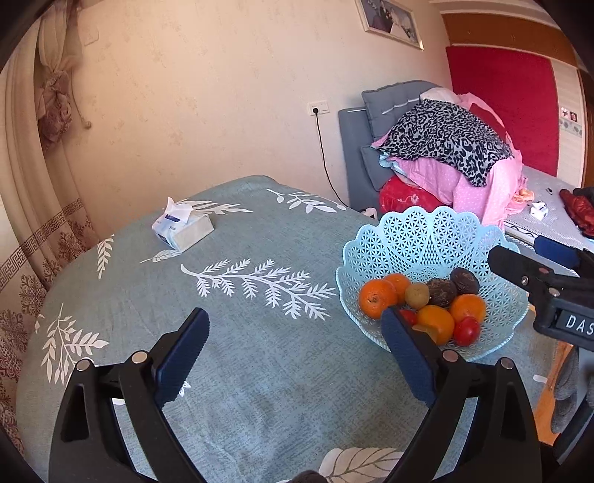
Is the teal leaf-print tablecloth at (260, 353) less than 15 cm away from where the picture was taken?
No.
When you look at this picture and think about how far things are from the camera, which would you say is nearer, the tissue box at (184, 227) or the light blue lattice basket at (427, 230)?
The light blue lattice basket.
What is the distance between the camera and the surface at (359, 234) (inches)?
10.7 in.
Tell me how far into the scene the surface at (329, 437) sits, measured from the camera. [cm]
13.4 cm.
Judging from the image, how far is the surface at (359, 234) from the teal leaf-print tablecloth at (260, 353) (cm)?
17.9 cm.
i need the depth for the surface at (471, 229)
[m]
0.230 m.
